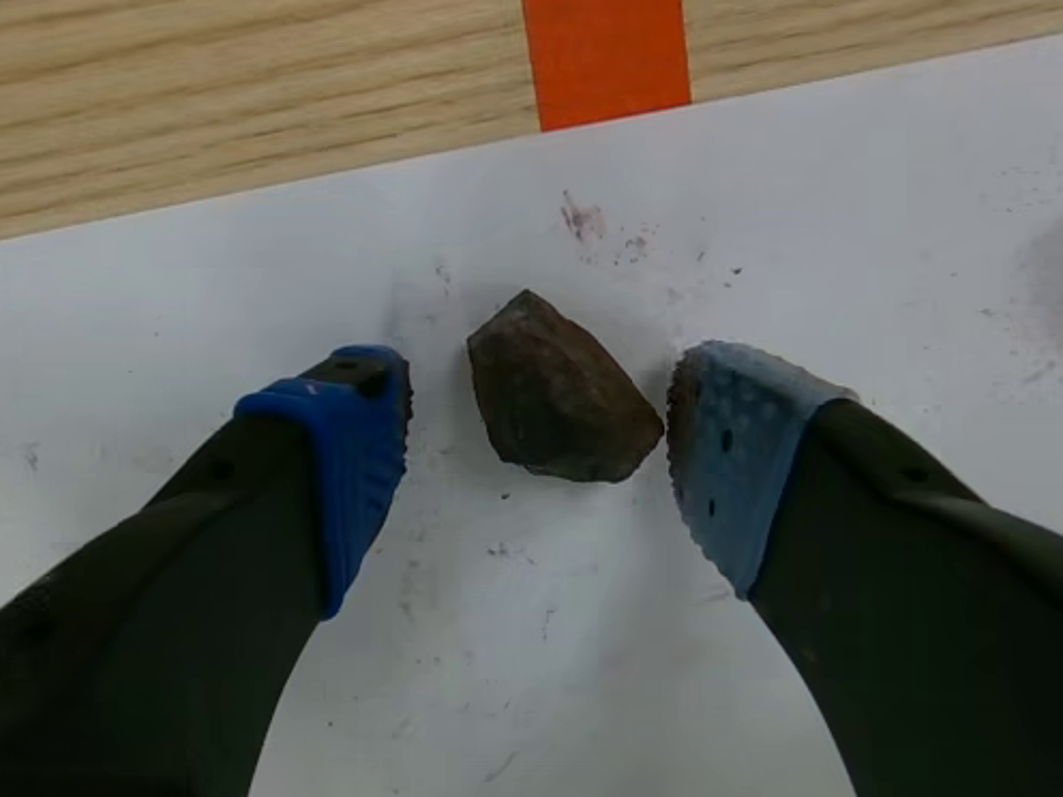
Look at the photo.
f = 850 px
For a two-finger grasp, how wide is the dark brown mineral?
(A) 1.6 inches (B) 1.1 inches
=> (B)
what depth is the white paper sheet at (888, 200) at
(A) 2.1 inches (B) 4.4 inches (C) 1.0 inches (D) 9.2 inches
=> (B)
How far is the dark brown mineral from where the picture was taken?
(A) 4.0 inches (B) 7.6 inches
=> (A)
